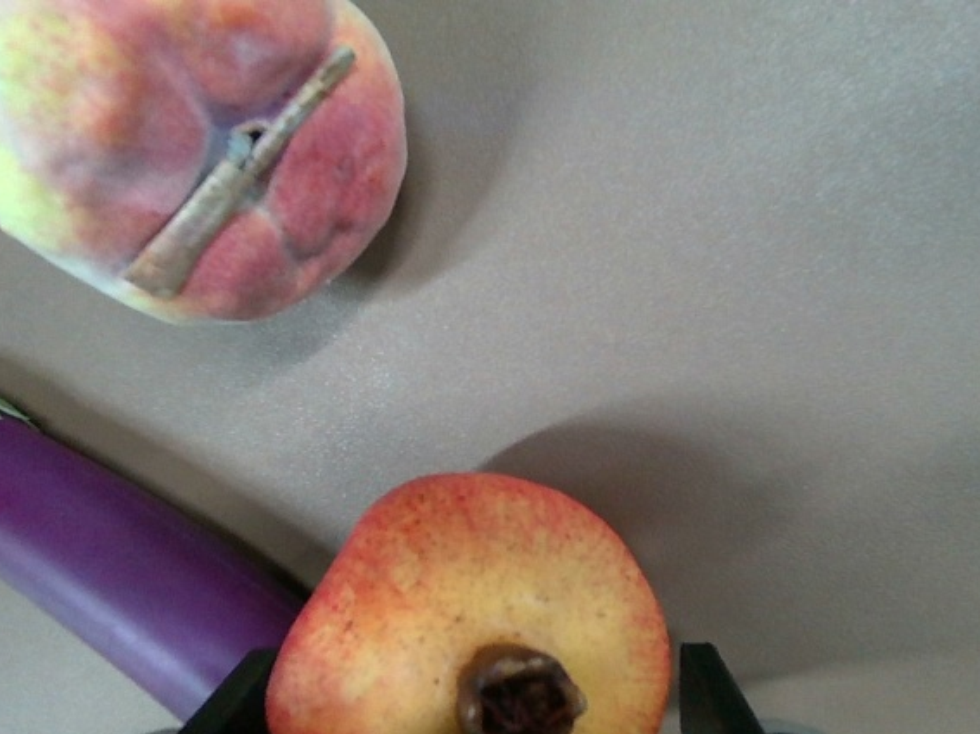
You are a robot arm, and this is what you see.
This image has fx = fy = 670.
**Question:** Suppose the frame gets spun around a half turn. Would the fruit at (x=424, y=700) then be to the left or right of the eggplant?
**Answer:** Left

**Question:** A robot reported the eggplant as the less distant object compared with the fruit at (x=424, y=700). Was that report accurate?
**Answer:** No

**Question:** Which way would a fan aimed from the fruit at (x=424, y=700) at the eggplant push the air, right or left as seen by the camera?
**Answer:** Left

